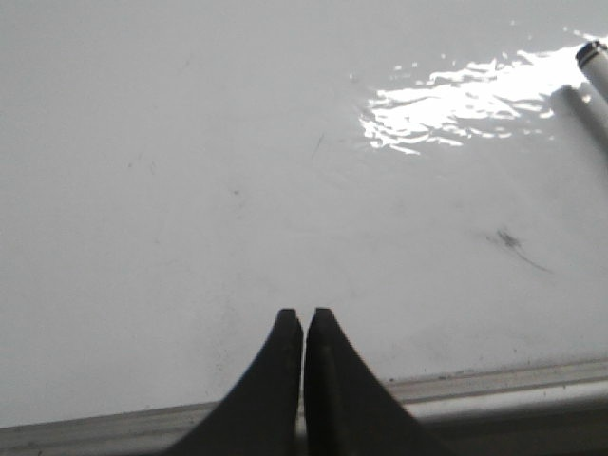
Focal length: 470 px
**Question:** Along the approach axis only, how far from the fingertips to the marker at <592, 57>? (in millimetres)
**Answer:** approximately 150 mm

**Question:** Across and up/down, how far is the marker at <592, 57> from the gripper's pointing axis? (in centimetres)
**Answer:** right: 14.7 cm / up: 6.0 cm

